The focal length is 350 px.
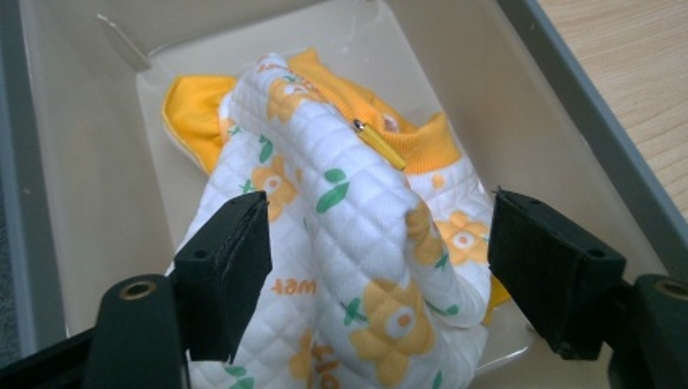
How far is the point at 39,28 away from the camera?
0.485 ft

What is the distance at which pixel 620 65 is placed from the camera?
0.229 metres

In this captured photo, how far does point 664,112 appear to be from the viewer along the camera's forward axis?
219 millimetres

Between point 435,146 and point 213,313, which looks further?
point 435,146

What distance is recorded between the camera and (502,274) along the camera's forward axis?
92 mm

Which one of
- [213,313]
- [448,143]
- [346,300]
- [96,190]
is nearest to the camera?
[213,313]

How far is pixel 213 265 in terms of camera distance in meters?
0.066

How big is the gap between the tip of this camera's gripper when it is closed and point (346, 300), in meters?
0.030

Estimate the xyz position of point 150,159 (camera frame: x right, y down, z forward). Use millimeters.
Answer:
(-111, -20, 201)

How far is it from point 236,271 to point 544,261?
2.63 inches

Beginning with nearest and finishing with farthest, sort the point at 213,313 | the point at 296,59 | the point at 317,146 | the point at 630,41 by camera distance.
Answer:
the point at 213,313
the point at 317,146
the point at 296,59
the point at 630,41

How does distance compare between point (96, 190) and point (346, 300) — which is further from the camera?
point (96, 190)

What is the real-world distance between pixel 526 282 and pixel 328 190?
0.058 metres

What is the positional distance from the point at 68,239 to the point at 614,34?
12.79 inches

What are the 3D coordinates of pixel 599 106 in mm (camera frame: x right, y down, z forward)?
(87, -30, 119)

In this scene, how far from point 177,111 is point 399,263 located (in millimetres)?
154

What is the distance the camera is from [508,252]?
89 mm

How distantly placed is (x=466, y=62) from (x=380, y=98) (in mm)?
58

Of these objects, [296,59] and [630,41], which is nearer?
[296,59]

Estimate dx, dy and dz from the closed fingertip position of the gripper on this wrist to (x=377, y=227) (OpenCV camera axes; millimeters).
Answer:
(-1, 1, -18)

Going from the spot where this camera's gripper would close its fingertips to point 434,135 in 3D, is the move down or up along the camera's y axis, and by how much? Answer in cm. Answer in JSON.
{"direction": "up", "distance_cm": 3.6}

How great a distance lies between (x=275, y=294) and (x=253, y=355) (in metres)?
0.023

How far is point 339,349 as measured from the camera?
0.311 feet

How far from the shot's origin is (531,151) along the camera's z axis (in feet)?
0.505

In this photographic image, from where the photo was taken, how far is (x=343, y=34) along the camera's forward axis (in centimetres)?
23.3

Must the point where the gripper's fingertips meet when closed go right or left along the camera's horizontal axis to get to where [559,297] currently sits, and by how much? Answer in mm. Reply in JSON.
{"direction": "right", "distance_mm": 34}

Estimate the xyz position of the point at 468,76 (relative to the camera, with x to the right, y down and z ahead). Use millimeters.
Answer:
(64, -61, 181)
